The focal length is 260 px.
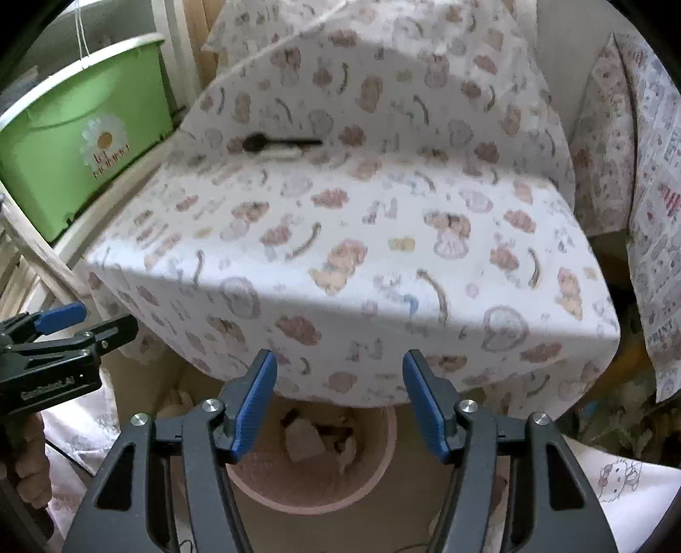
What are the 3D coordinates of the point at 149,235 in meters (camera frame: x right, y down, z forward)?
(-0.204, -0.055, 0.221)

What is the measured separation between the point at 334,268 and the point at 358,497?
266 mm

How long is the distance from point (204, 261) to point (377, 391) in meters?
0.183

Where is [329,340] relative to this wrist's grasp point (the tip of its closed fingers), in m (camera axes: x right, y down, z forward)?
(-0.008, -0.001, 0.040)

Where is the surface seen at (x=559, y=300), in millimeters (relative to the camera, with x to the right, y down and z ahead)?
(149, 9, 132)

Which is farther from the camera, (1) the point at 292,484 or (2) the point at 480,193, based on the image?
(1) the point at 292,484

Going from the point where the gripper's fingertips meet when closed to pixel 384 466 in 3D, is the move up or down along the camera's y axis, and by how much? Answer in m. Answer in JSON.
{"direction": "down", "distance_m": 0.175}

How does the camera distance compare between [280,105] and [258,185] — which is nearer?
[258,185]

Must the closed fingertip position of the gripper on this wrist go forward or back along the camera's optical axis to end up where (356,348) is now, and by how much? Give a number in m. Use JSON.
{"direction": "forward", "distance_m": 0.040}

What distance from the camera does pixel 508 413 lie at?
23.1cm

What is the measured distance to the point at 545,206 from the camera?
7.75 inches

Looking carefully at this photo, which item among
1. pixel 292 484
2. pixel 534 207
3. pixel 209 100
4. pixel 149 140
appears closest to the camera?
pixel 534 207

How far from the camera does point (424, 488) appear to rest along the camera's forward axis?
1.240 feet

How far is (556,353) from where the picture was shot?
13.2 centimetres

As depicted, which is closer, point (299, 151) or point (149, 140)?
point (299, 151)

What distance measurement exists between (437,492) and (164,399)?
25.31 inches

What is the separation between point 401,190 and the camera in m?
0.218

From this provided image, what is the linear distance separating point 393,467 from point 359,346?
407 mm

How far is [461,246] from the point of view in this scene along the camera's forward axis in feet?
0.555

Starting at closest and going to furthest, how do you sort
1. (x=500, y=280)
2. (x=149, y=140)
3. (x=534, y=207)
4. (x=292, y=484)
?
(x=500, y=280) → (x=534, y=207) → (x=292, y=484) → (x=149, y=140)

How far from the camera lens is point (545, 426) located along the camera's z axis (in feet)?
0.181

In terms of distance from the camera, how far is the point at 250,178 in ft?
0.852

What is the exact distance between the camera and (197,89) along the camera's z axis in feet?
1.323

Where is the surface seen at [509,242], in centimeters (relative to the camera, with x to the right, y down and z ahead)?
(13.0, -3.4, 16.9)

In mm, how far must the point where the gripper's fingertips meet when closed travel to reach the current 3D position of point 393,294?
48

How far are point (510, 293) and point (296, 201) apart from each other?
0.184 m

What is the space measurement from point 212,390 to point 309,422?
9.78 inches
